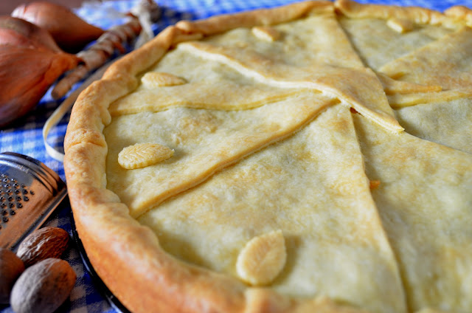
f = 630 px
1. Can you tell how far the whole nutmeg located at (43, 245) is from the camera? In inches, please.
12.1 inches
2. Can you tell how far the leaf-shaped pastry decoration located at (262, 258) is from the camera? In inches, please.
10.8 inches
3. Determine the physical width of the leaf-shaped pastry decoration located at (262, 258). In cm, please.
1.9 centimetres
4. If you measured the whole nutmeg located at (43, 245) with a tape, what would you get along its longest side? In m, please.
0.027 metres
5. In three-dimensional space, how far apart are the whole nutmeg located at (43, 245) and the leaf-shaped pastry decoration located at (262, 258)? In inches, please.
4.4 inches
